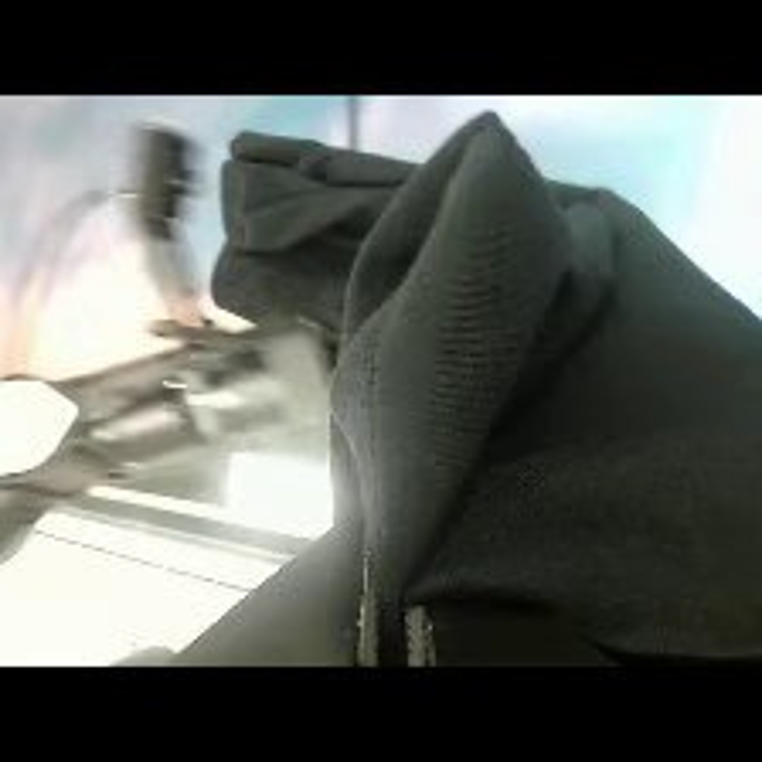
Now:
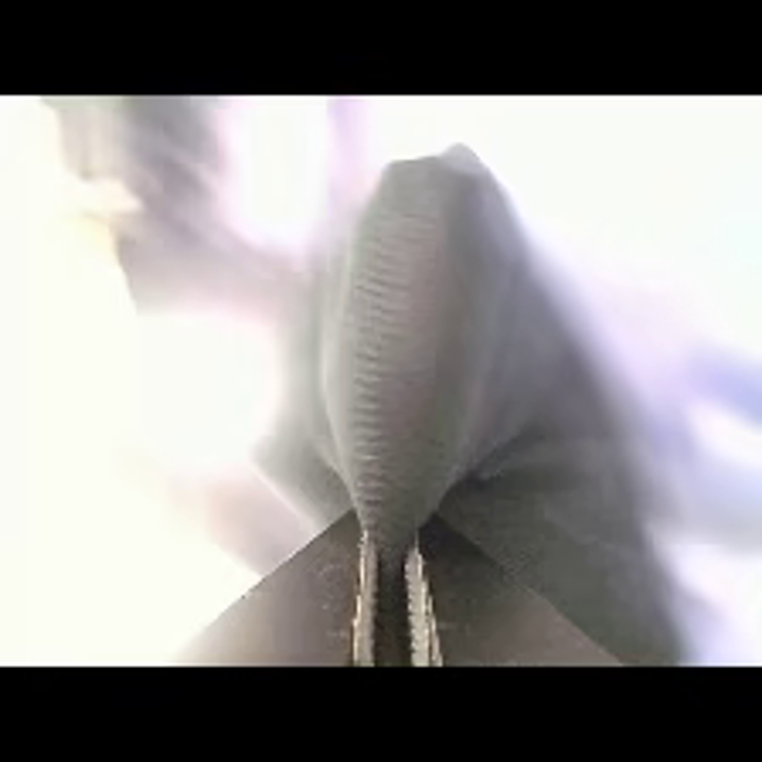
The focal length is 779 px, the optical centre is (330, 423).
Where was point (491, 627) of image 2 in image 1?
on the gripper
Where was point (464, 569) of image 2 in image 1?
on the gripper
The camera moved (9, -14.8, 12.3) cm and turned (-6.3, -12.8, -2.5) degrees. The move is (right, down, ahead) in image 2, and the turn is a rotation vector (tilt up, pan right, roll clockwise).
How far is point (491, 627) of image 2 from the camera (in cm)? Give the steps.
Match in image 1: it moves with the camera, so can't triangulate
Depth by eye ≈ 11.5 cm
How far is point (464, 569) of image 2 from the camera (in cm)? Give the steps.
Match in image 1: it moves with the camera, so can't triangulate
Depth by eye ≈ 13.6 cm
